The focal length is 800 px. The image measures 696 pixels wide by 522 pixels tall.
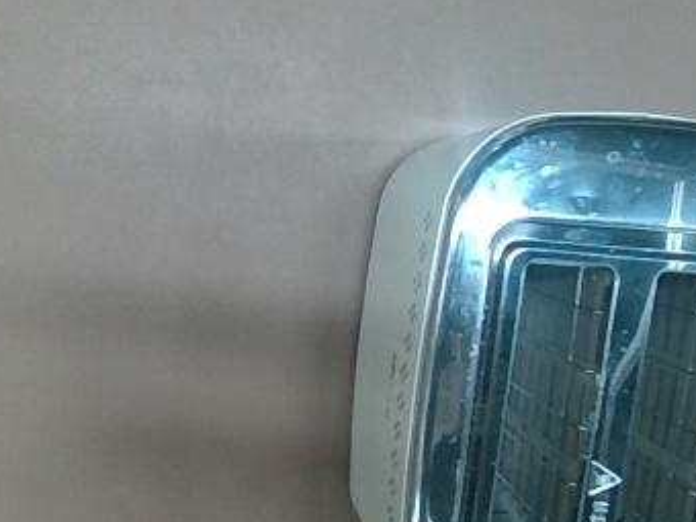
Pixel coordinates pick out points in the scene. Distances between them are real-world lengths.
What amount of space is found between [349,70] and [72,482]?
309mm

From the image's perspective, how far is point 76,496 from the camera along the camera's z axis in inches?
19.04

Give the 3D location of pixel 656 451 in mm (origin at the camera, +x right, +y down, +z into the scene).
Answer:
(141, 89, 383)

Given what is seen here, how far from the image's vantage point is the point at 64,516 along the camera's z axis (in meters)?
0.48

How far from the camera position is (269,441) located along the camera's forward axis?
0.50m

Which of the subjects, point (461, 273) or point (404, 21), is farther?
point (404, 21)

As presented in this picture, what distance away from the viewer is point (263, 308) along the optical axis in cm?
49.0

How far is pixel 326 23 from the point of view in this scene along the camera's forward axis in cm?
48.1

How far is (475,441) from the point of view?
1.058 feet

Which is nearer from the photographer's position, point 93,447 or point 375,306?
point 375,306

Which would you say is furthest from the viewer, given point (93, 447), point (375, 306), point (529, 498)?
point (93, 447)

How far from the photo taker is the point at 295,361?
1.625 feet

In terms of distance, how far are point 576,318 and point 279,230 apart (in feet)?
0.67

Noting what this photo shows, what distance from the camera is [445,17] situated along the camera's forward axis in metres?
0.49

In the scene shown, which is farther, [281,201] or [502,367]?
[281,201]

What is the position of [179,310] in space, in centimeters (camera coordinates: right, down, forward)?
(-10.5, 3.0, 48.3)

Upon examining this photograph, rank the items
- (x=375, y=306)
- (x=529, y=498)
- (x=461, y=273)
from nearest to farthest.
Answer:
(x=461, y=273)
(x=529, y=498)
(x=375, y=306)

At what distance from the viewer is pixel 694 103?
1.694 ft

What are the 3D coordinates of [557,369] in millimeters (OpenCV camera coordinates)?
(88, 47, 351)

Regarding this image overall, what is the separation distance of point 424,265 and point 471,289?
26mm

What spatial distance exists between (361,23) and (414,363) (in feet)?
0.78

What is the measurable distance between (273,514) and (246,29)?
0.30m

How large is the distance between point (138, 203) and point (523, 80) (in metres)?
0.24
